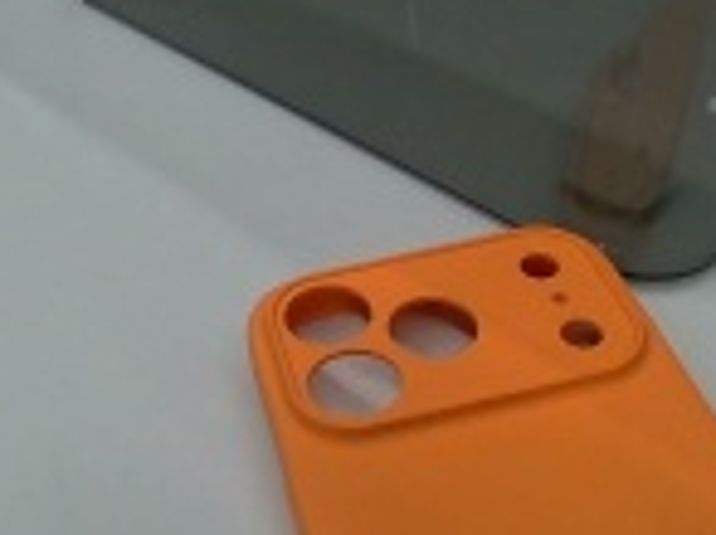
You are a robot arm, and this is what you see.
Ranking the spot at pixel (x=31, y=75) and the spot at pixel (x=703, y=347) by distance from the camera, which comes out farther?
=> The spot at pixel (x=31, y=75)
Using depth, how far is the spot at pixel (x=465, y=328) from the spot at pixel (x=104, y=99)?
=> Approx. 0.138 m
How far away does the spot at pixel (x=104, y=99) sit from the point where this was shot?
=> Approx. 0.291 m
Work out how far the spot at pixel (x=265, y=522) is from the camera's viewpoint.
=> Approx. 0.184 m
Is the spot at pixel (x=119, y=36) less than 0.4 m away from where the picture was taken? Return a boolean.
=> True
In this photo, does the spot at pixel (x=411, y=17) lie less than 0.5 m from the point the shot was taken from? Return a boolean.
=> True
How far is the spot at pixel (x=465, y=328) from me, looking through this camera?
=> Approx. 0.204 m
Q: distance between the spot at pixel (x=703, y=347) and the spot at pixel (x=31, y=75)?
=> Approx. 0.198 m
